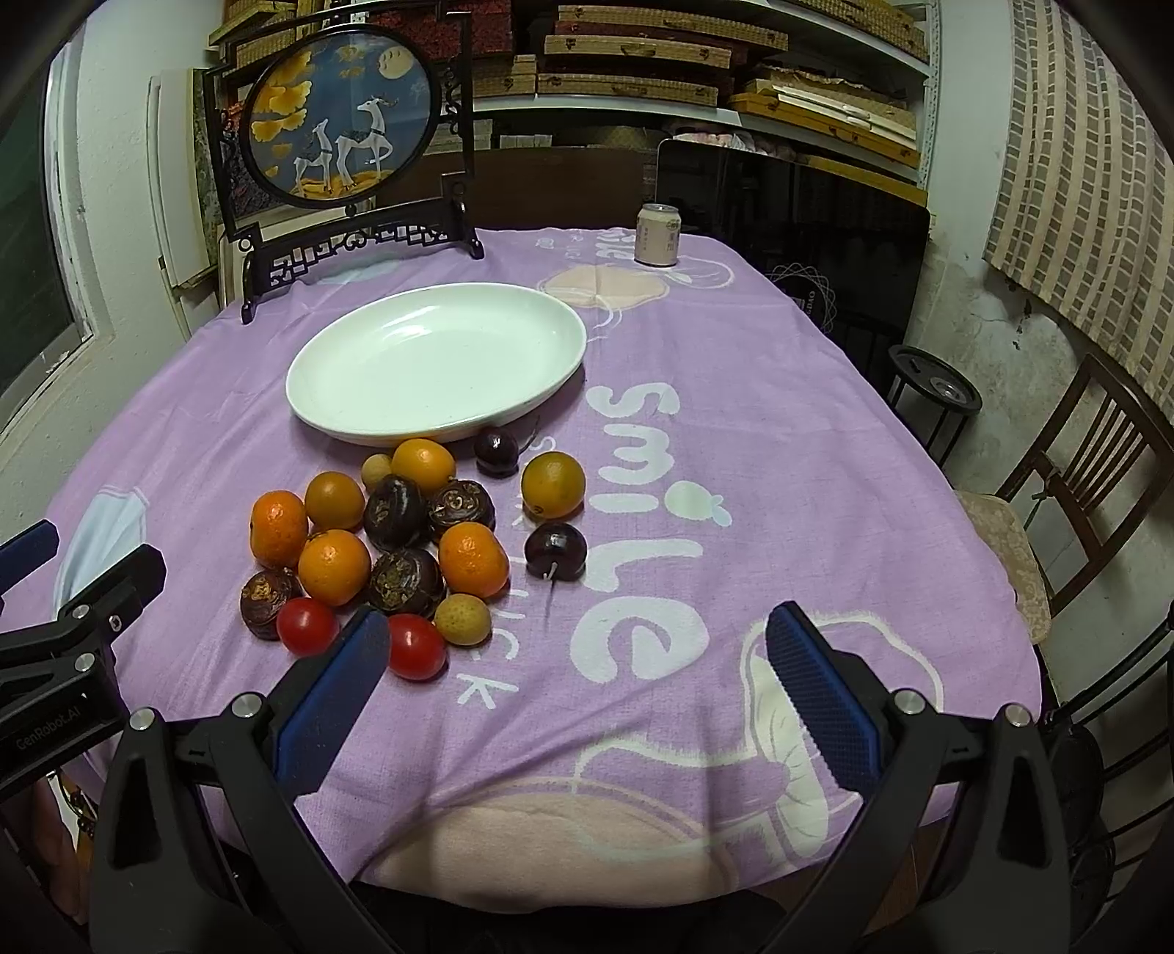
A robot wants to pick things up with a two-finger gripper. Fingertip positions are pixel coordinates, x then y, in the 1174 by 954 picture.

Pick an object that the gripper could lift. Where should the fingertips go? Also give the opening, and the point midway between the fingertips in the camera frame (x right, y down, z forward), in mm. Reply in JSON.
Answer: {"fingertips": [[547, 511], [561, 619]], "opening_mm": 71, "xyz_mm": [-15, 42, 231]}

